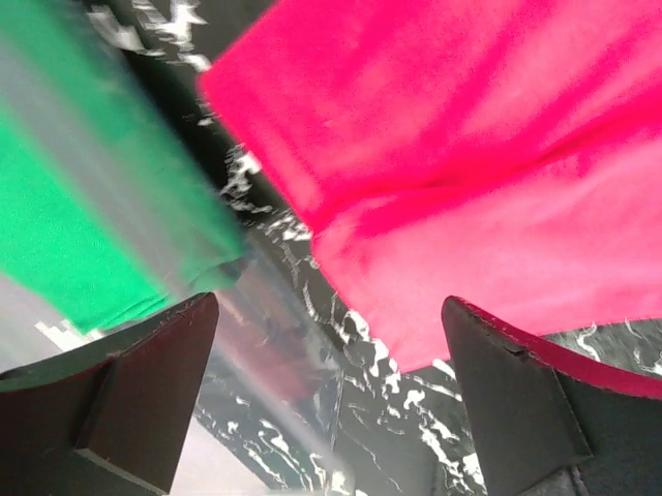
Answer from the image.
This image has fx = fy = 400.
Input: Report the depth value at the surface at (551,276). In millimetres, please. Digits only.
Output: 198
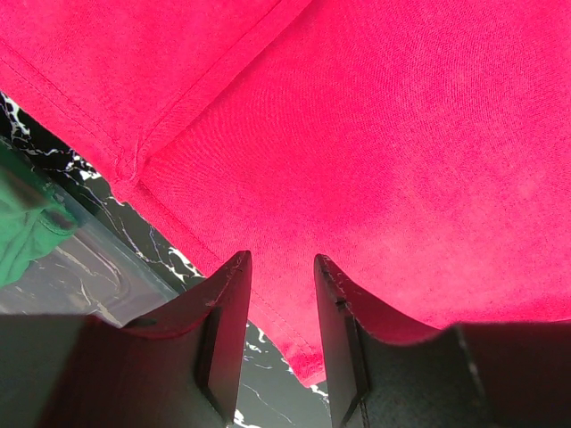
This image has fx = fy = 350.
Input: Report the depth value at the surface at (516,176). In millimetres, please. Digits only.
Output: 131
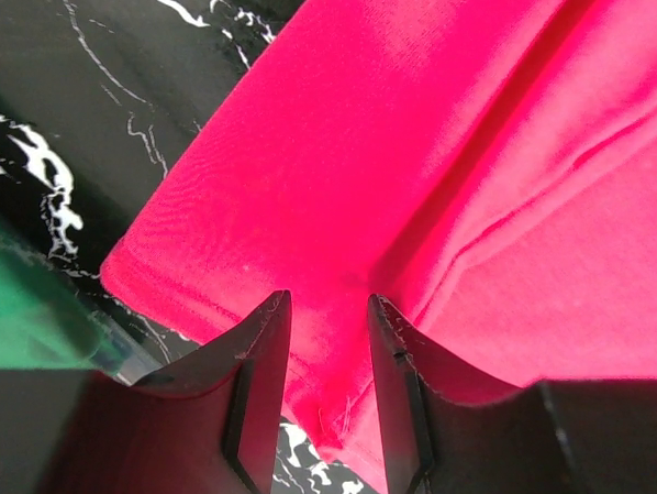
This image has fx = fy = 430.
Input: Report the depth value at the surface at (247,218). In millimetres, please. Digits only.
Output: 150
